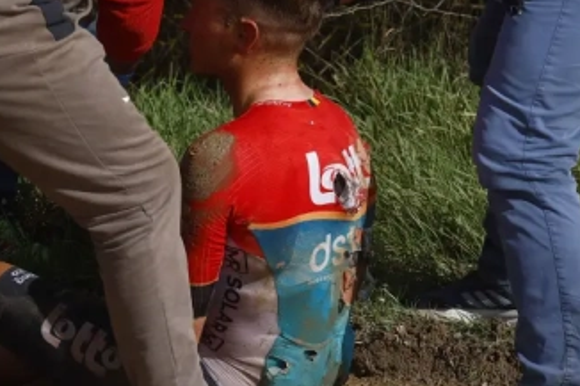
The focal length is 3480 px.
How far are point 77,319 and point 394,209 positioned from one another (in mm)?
2431

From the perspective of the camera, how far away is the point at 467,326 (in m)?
9.39

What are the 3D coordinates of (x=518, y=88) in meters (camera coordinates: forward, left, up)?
(7.38, -0.48, 0.22)

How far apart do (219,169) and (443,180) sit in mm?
3081

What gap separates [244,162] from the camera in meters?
7.51

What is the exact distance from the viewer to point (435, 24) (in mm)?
13317

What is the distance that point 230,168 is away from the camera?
296 inches

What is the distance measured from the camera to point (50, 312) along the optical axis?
8146mm

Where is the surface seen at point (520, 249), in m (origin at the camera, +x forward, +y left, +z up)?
(7.41, -0.49, -0.12)

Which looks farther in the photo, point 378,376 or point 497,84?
point 378,376

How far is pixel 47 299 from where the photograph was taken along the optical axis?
26.8ft

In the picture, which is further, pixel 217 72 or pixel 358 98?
pixel 358 98

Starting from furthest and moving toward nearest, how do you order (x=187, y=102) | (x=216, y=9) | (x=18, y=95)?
1. (x=187, y=102)
2. (x=216, y=9)
3. (x=18, y=95)

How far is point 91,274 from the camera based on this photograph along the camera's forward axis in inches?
388

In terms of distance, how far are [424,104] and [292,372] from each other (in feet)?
13.4

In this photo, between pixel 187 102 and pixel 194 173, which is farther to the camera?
pixel 187 102

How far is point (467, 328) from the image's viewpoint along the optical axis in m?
9.39

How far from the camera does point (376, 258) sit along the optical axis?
10.2m

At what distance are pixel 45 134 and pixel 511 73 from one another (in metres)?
1.20

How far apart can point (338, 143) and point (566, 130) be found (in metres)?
0.55

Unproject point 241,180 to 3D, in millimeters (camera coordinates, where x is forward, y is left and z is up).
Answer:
(7501, 106, 27)

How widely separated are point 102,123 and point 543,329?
1203 millimetres

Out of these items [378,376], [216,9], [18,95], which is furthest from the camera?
[378,376]
